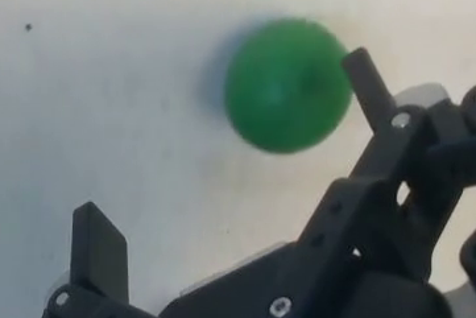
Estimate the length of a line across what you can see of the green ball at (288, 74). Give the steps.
Actual size ≈ 4.4 cm
Opposite edges: (288, 19), (288, 152)
Size in the image = 152 − 19 = 133 px
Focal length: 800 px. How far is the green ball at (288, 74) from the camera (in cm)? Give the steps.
Distance from the camera = focal length × actual size ÷ size in the image = 800 × 4.4 ÷ 133 = 26.5 cm
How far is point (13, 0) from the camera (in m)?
0.284
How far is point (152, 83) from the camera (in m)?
0.301
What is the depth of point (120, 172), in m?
0.327
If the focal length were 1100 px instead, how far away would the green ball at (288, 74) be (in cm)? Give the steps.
Distance from the camera = focal length × actual size ÷ size in the image = 1100 × 4.4 ÷ 133 = 36.4 cm
